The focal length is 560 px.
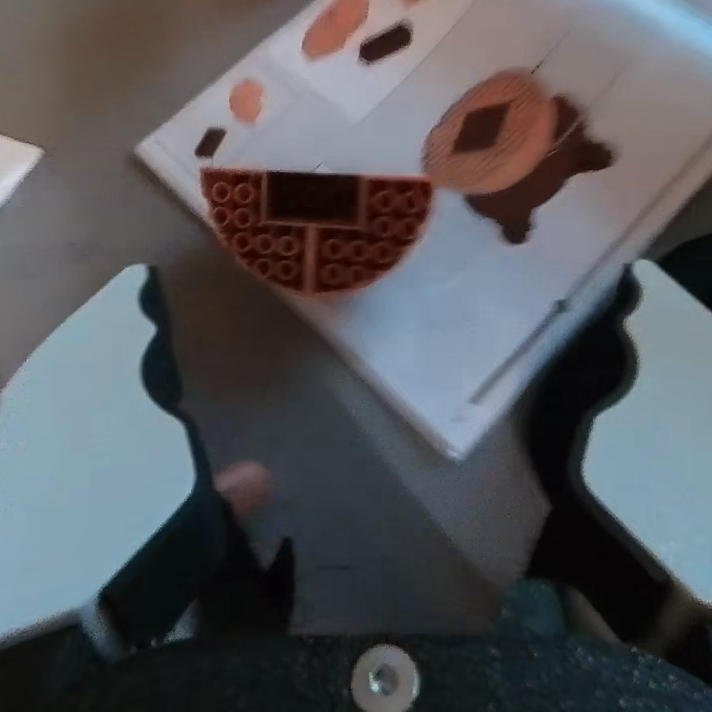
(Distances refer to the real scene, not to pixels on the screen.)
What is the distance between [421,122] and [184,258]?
0.106 m

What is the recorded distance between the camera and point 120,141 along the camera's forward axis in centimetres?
23.0

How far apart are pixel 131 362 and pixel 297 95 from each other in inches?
6.62

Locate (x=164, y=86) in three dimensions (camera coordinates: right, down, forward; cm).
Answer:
(-8.2, -11.7, 23.4)

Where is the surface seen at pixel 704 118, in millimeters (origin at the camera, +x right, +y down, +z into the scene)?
(125, -86, 185)

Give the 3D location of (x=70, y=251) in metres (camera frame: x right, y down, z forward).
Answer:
(-0.111, -0.043, 0.221)

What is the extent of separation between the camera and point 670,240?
18.6 centimetres

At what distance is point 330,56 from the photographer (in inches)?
8.84

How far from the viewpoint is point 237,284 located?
8.19 inches

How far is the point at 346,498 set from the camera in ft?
0.609

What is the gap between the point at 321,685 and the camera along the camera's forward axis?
5.4 cm

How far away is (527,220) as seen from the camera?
0.195 m

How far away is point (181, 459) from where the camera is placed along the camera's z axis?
0.079 metres

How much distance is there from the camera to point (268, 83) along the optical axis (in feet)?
0.743
